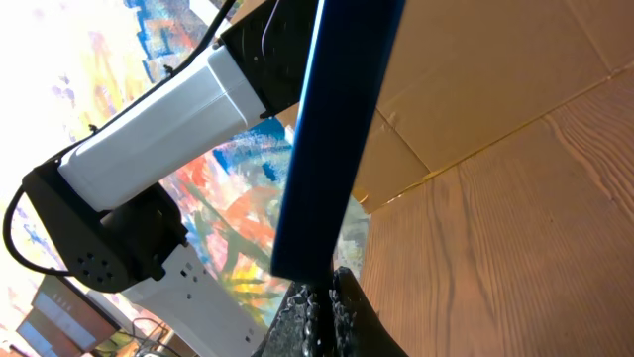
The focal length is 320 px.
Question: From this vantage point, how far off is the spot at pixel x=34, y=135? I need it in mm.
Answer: 1102 millimeters.

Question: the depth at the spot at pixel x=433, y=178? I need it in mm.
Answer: 783 millimeters.

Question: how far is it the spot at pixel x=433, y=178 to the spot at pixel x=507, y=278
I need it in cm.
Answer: 37.0 centimeters.

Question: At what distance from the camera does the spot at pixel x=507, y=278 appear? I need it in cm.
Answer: 44.0 centimeters.

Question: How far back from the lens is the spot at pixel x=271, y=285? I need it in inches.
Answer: 47.1 inches.

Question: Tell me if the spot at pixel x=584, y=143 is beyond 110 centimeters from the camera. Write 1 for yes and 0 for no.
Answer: 0

